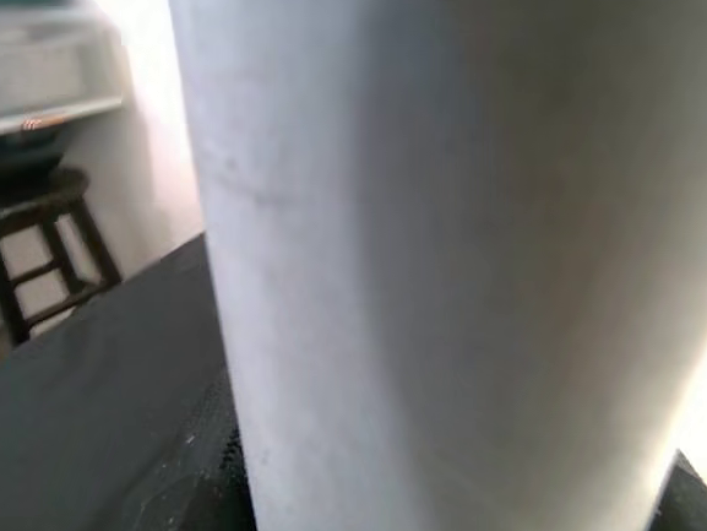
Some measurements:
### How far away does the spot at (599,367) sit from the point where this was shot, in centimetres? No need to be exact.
Close to 5 cm.

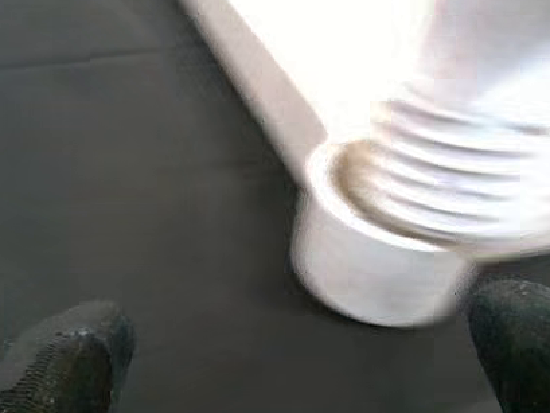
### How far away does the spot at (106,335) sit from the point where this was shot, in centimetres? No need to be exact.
Close to 8 cm.

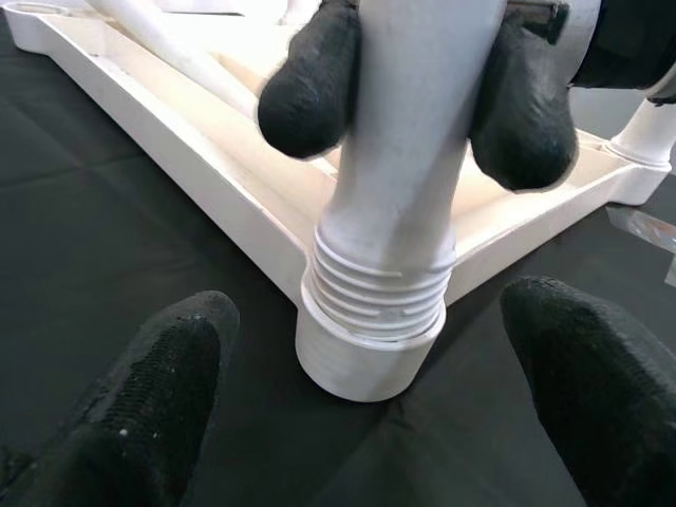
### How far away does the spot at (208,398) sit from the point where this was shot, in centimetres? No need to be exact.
Close to 8 cm.

